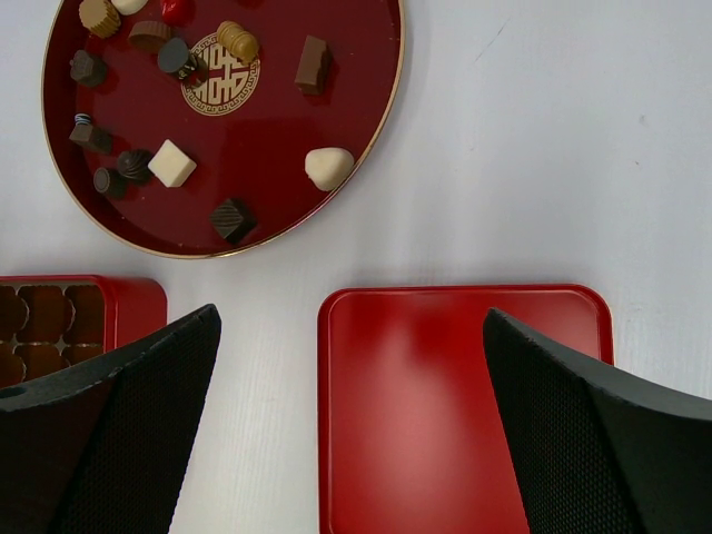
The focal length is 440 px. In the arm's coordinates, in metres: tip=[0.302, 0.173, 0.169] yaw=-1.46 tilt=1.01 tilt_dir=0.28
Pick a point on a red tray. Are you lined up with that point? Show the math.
Red tray: at (414, 453)
Going straight down, the gripper lands at: (410, 319)
Offset right in the image ~ 0.001 m
Offset up in the image ~ -0.088 m
Image right, in the arm's axes = (cos(yaw), sin(yaw)) = (cos(-1.46), sin(-1.46)) = (0.111, -0.994)
Image up, in the arm's axes = (-sin(yaw), cos(yaw)) = (0.994, 0.111)
Move = offset right * image right + offset up * image up = 0.001 * (0.111, -0.994) + (-0.088) * (0.994, 0.111) = (-0.087, -0.011) m
New position = tip + move = (0.302, 0.173) + (-0.087, -0.011) = (0.215, 0.162) m
Length of the move = sqrt((-0.087)**2 + (-0.011)**2) = 0.088 m
Lined up (within 0.02 m)? 0.088 >= 0.02, so no
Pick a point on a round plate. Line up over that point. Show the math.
Round plate: at (248, 127)
Going straight down, the gripper lands at: (410, 319)
Offset right in the image ~ -0.121 m
Offset up in the image ~ 0.145 m
Image right, in the arm's axes = (cos(yaw), sin(yaw)) = (cos(-1.46), sin(-1.46)) = (0.111, -0.994)
Image up, in the arm's axes = (-sin(yaw), cos(yaw)) = (0.994, 0.111)
Move = offset right * image right + offset up * image up = -0.121 * (0.111, -0.994) + 0.145 * (0.994, 0.111) = (0.131, 0.136) m
New position = tip + move = (0.302, 0.173) + (0.131, 0.136) = (0.433, 0.309) m
Length of the move = sqrt(0.131**2 + 0.136**2) = 0.189 m
Lined up already (within 0.02 m)? 0.189 >= 0.02, so no
